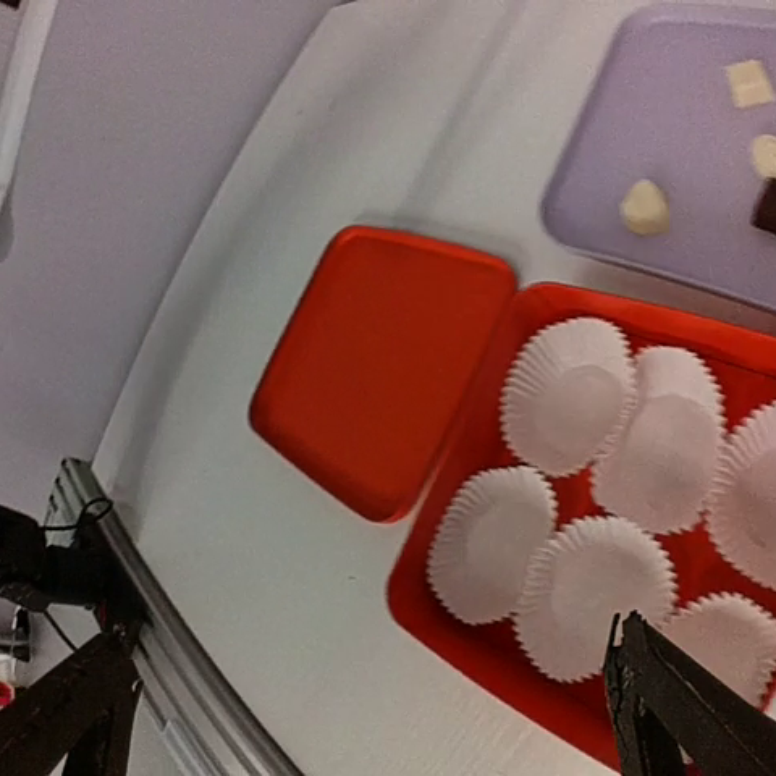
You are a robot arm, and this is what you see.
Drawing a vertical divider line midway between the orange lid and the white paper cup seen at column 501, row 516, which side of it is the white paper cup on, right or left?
Right.

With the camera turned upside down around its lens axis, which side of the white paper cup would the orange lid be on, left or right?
Right.

